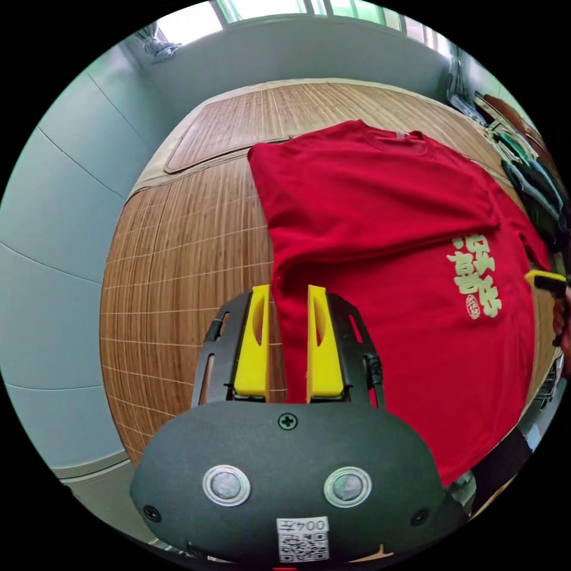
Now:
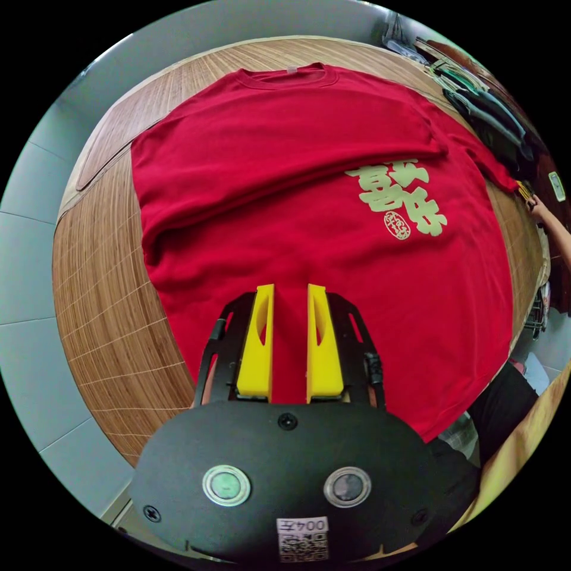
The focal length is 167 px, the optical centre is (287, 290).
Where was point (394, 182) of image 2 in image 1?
[475, 270]
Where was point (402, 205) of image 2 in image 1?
[477, 290]
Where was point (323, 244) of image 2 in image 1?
[428, 314]
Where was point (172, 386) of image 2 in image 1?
hidden
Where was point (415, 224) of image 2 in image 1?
[483, 307]
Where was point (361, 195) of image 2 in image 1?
[455, 279]
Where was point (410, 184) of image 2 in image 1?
[483, 272]
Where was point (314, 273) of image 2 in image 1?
[420, 336]
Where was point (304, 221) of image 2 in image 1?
[419, 292]
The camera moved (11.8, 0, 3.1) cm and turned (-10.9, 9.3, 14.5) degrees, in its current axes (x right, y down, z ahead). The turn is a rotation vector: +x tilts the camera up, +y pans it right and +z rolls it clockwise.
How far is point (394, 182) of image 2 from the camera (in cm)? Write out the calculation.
In image 1: (475, 270)
Lens distortion: too large to triangulate
Depth ≈ 16.3 cm
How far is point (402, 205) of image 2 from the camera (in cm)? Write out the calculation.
In image 1: (477, 290)
Lens distortion: too large to triangulate
Depth ≈ 16.5 cm
